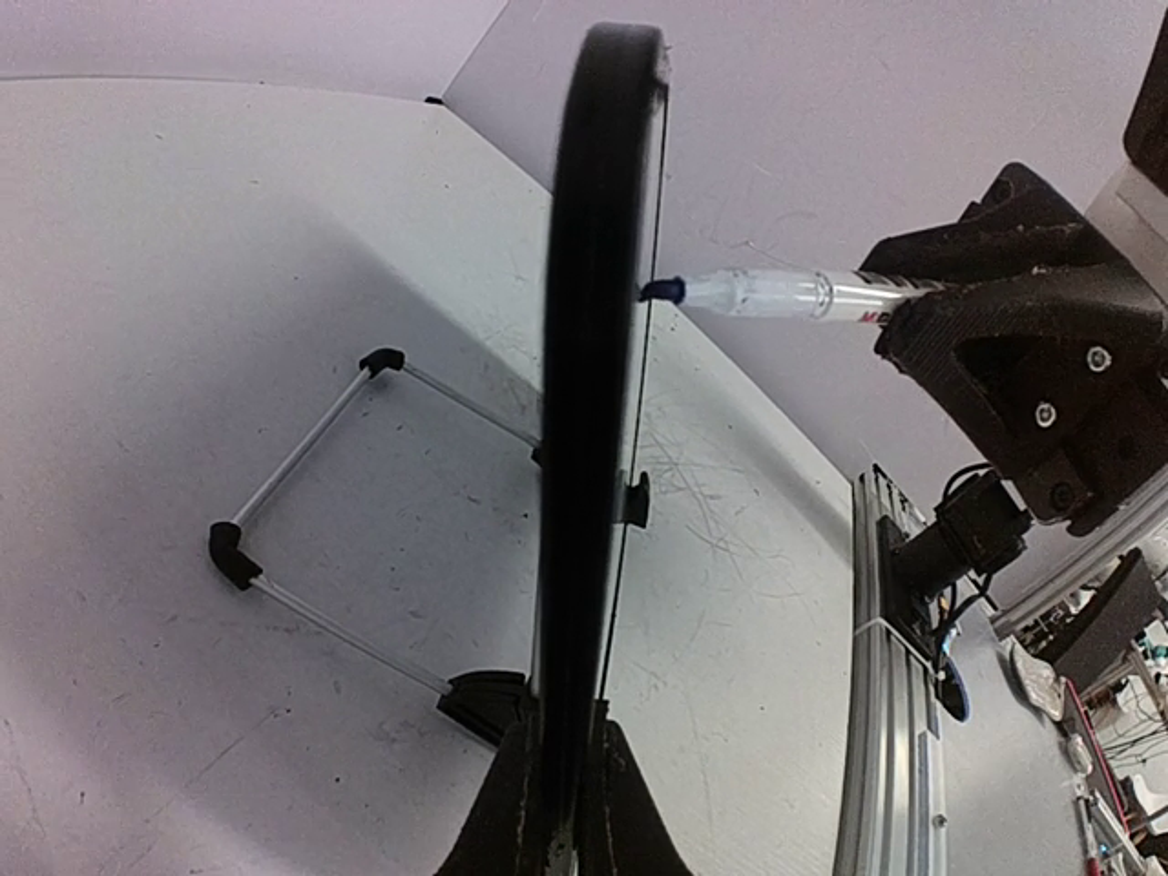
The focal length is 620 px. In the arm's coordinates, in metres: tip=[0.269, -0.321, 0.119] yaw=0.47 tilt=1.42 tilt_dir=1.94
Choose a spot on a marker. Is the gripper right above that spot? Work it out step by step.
Marker: pixel (845, 296)
Where the gripper would land: (344, 854)
Offset right in the picture ≈ 0.012 m
Offset up in the picture ≈ 0.057 m
Picture right, in the arm's axes = (cos(yaw), sin(yaw)) = (cos(0.47), sin(0.47)) = (0.892, 0.453)
Picture up, in the arm's axes = (-sin(yaw), cos(yaw)) = (-0.453, 0.892)
Move = offset right × picture right + offset up × picture up = 0.012 × (0.892, 0.453) + 0.057 × (-0.453, 0.892) = (-0.015, 0.056) m
Target = tip + move = (0.269, -0.321) + (-0.015, 0.056) = (0.254, -0.265) m
Distance to move = √((-0.015)² + 0.056²) = 0.058 m
Lined up (within 0.02 m)? 0.058 ≥ 0.02, so no
